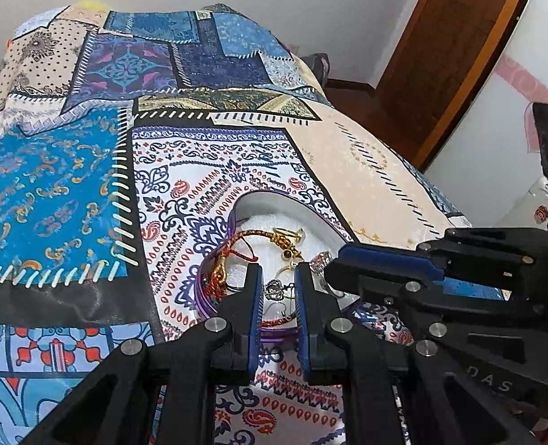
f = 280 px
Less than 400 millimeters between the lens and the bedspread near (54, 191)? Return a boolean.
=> true
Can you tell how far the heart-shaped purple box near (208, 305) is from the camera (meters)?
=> It's roughly 0.126 meters from the lens.
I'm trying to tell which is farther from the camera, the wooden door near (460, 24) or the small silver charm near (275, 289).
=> Farther: the wooden door
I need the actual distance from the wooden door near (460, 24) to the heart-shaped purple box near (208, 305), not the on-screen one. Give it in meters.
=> Roughly 2.085 meters in a straight line.
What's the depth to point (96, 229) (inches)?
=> The camera is 6.4 inches from point (96, 229).
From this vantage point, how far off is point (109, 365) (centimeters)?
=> It's roughly 5.8 centimeters from the lens.
